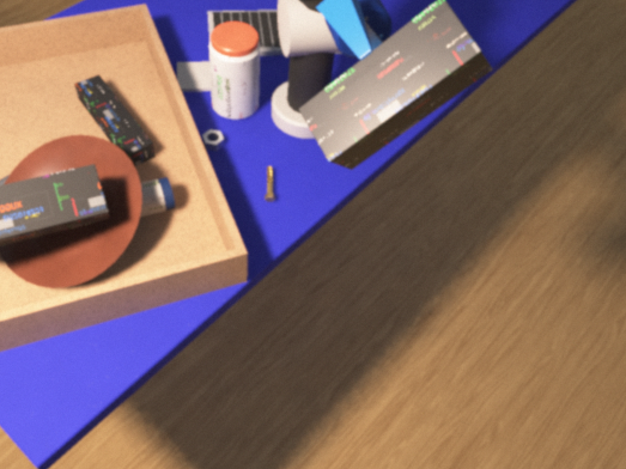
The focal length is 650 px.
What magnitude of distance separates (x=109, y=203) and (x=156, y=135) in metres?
0.210

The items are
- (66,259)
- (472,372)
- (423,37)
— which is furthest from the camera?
(472,372)

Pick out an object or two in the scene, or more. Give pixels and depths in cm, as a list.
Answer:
- box [395,86]: 69.7 cm
- jar [235,69]: 106.8 cm
- tile [194,75]: 121.2 cm

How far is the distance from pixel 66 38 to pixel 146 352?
0.653 meters

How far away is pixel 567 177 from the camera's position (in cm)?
221.3

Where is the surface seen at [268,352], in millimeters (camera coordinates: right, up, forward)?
(-118, -315, 1736)

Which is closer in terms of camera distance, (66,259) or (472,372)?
(66,259)

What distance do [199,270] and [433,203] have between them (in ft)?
4.345

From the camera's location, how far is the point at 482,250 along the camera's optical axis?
2000mm

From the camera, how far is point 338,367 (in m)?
1.728

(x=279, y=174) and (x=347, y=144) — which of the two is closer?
(x=347, y=144)

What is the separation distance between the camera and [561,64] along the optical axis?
2.573 m

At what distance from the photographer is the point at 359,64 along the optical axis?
71.6 cm

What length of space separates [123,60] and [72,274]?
49.4 cm

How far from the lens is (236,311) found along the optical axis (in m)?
1.799

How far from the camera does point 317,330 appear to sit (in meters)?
1.787

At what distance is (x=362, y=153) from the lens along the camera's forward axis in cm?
75.4

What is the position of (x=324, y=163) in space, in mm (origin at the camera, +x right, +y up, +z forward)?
(20, 122, 1120)
